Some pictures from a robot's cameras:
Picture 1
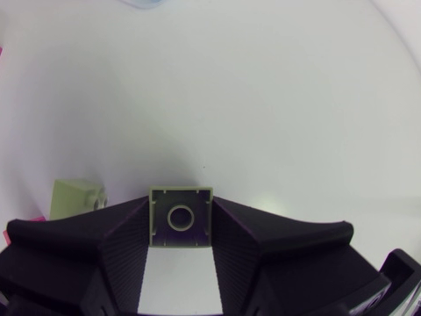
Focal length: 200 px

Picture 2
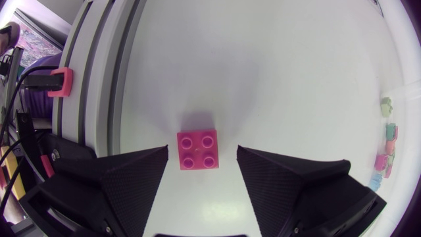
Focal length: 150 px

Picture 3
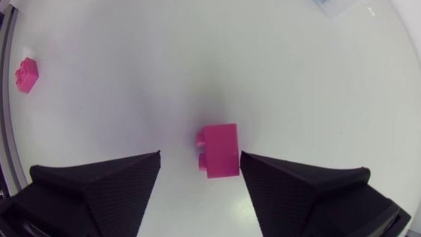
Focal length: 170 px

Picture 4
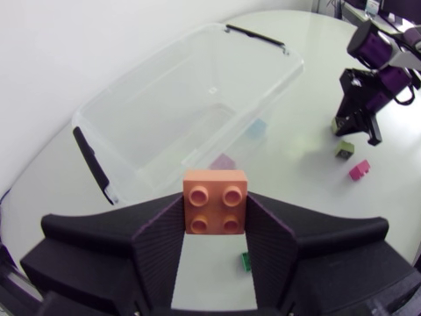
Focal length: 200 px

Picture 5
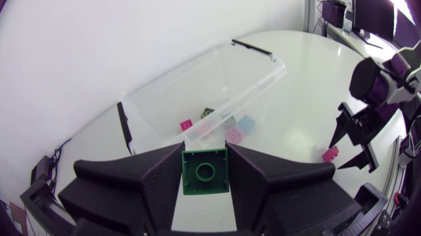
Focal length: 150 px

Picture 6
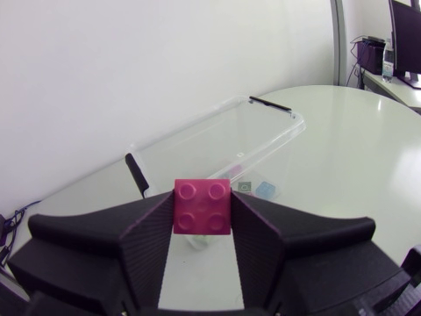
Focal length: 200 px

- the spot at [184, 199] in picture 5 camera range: 27.2 cm.
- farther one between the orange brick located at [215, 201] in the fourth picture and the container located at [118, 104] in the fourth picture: The container.
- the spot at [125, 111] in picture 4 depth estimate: 27.7 cm.
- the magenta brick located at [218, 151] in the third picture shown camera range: 10.0 cm.
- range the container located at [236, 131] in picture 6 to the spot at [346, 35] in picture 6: 83.2 cm.
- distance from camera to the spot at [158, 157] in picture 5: 6.6 cm.
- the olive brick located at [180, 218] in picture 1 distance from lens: 9.4 cm.
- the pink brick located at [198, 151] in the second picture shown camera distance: 11.4 cm.
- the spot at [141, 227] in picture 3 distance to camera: 12.0 cm.
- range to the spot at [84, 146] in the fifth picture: 43.3 cm.
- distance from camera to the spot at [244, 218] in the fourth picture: 9.9 cm.
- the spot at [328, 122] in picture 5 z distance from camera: 30.4 cm.
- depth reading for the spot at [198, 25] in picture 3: 13.3 cm.
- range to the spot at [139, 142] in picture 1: 11.8 cm.
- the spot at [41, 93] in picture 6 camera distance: 40.8 cm.
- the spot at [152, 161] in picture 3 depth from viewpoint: 9.8 cm.
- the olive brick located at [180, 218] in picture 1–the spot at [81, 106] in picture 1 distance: 9.9 cm.
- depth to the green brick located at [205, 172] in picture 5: 9.7 cm.
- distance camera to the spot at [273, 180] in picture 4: 33.2 cm.
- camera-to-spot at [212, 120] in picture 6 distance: 42.0 cm.
